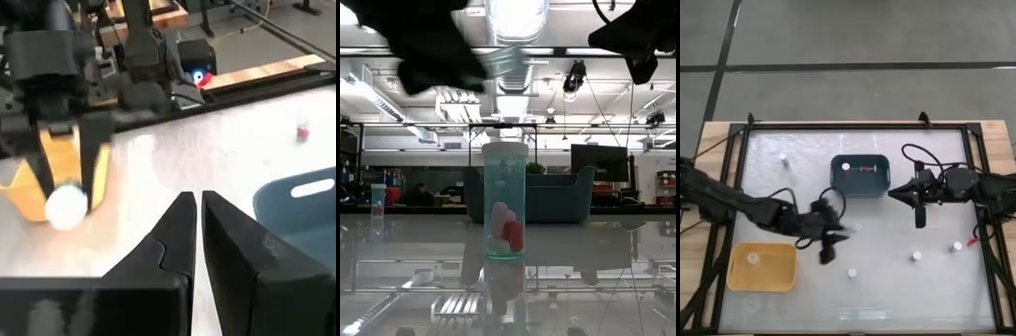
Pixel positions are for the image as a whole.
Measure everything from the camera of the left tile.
The white cap seen at (64, 207): how wide (cm)? Just the number.
Answer:
3.1
Camera distance of the white cap seen at (64, 207) (cm)? Just the number.
Answer:
24.4
